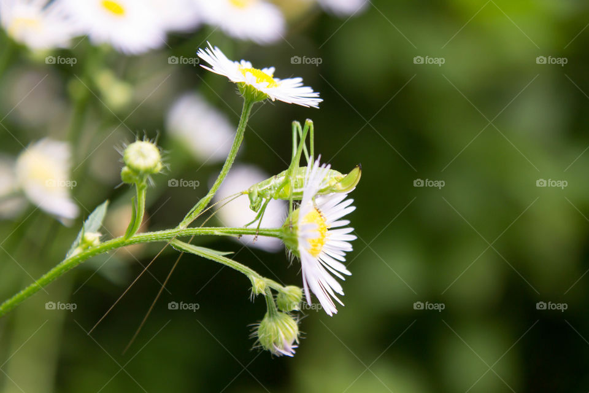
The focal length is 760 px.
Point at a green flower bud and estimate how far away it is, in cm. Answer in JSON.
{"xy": [278, 333], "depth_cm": 9.1}
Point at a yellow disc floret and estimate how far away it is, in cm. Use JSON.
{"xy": [319, 230], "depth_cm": 8.7}
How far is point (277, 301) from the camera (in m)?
0.089
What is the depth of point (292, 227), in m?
0.085
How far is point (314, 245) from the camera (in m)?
0.086
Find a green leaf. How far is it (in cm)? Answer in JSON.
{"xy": [90, 225], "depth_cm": 8.4}
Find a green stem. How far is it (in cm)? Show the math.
Position in the image: (224, 168)
Opposite edges: (183, 228), (253, 102)
Span in the image = √((253 − 183)² + (228 − 102)²) = 144 px
Actual span ≈ 1.6 cm
Depth = focal length × actual span ÷ span in the image = 760 × 1.6 ÷ 144 = 8.4 cm
